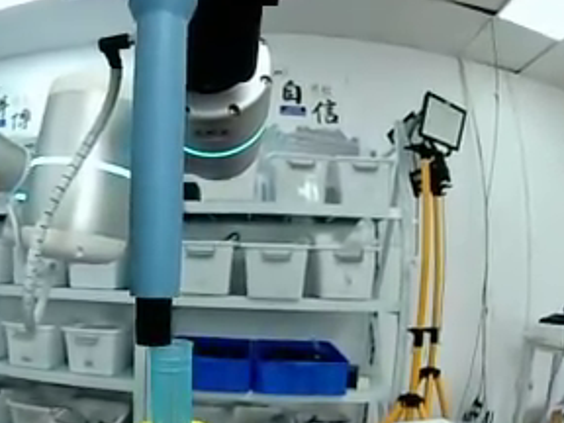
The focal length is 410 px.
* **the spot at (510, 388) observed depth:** 8 feet.
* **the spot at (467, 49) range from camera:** 9 feet.
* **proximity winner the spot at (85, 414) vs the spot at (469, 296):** The spot at (85, 414).
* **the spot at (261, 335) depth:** 7 feet.
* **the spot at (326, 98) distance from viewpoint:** 8 feet.
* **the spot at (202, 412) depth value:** 6 feet.
